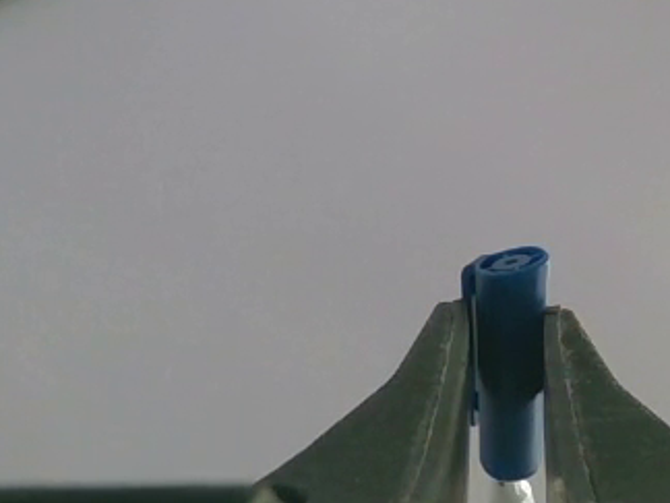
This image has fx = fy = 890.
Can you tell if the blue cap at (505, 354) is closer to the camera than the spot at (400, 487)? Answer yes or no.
no
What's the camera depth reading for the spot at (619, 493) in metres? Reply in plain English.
About 0.071 metres from the camera.
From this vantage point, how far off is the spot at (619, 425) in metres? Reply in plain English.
Close to 0.089 metres.
